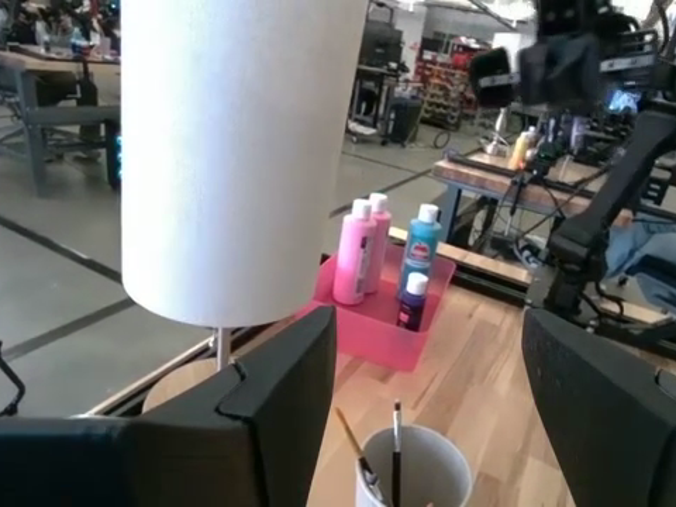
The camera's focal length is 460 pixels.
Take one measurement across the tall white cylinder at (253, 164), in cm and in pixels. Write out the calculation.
True size ≈ 14.5 cm
Edges: (123, 164), (337, 164)
Size in pixels = 337 − 123 = 214 px
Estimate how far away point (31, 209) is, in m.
2.848
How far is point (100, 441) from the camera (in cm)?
3.5
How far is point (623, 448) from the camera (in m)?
0.068
